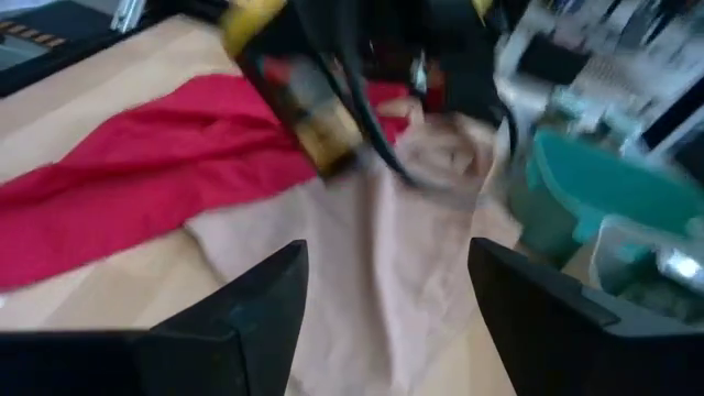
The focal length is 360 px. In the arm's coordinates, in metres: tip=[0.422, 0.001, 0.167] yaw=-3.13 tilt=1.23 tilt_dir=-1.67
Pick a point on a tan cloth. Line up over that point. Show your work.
Tan cloth: pixel (392, 303)
Where the gripper would land: below the image
Error right in the image: about 0.065 m
Error up in the image: about 0.089 m
Image right, in the arm's axes = (cos(yaw), sin(yaw)) = (cos(-3.13), sin(-3.13)) = (-1.000, -0.012)
Image up, in the arm's axes = (-sin(yaw), cos(yaw)) = (0.012, -1.000)
Move = error right * image right + error up * image up = 0.065 * (-1.000, -0.012) + 0.089 * (0.012, -1.000) = (-0.064, -0.090) m
New position = tip + move = (0.422, 0.001) + (-0.064, -0.090) = (0.358, -0.089) m
Distance to move = sqrt((-0.064)^2 + (-0.090)^2) = 0.110 m
Lined up before moving (within 0.02 m)? 0.110 >= 0.02, so no
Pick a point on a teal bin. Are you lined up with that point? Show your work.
Teal bin: pixel (580, 186)
Where the gripper would land: below the image
Error right in the image: about 0.319 m
Error up in the image: about 0.277 m
Image right, in the arm's axes = (cos(yaw), sin(yaw)) = (cos(-3.13), sin(-3.13)) = (-1.000, -0.012)
Image up, in the arm's axes = (-sin(yaw), cos(yaw)) = (0.012, -1.000)
Move = error right * image right + error up * image up = 0.319 * (-1.000, -0.012) + 0.277 * (0.012, -1.000) = (-0.316, -0.281) m
New position = tip + move = (0.422, 0.001) + (-0.316, -0.281) = (0.106, -0.280) m
Distance to move = sqrt((-0.316)^2 + (-0.281)^2) = 0.423 m
Lined up (within 0.02 m)? 0.423 >= 0.02, so no
